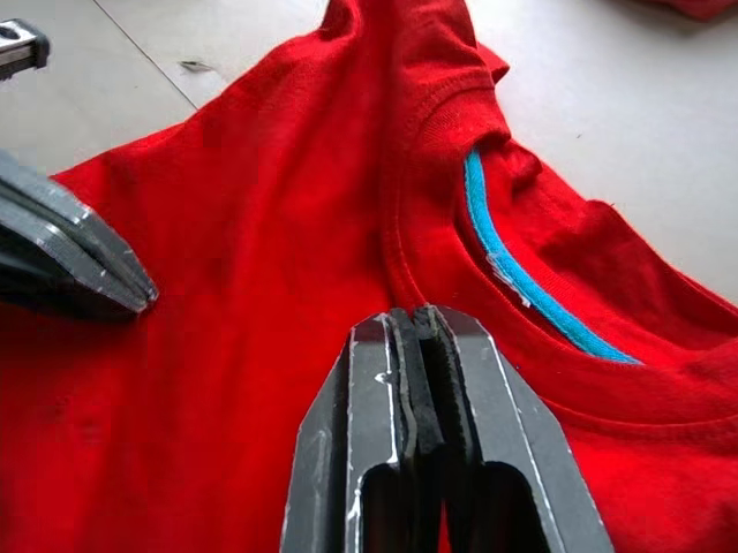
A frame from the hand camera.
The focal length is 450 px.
Prompt: Not the pixel distance, the real one: how far is the spot at column 398, row 379 from the spot at column 595, row 267?
a. 2.0 inches
b. 1.0 inches
c. 4.1 inches
d. 0.5 inches
Response: c

Prompt: Not the pixel distance, the real one: how far is the spot at column 102, row 95 from the spot at column 19, row 142?
a. 0.8 inches
b. 2.6 inches
c. 1.5 inches
d. 4.6 inches
Response: c

Prompt: Not the pixel distance, the real one: how far is the spot at column 496, row 380 from the spot at column 486, row 279?
a. 2.4 inches
b. 1.7 inches
Response: a

Prompt: What depth would a depth sensor at the camera report for the spot at column 595, row 267?
a. 5.7 inches
b. 2.1 inches
c. 3.5 inches
d. 1.3 inches
Response: a

Prompt: What is the distance between the camera and the spot at column 102, row 95?
a. 7.4 inches
b. 11.7 inches
Response: a

Prompt: Checking: how far is the spot at column 398, row 379 from my camera right now?
a. 1.3 inches
b. 2.7 inches
c. 5.4 inches
Response: b

Prompt: What's the z-distance of the spot at column 486, row 279 from the camera?
a. 2.3 inches
b. 1.1 inches
c. 10.6 inches
d. 4.9 inches
Response: d

Prompt: How far does the spot at column 496, row 380 lie from the point of view of this shot?
a. 1.5 inches
b. 4.6 inches
c. 0.9 inches
d. 2.6 inches
Response: d

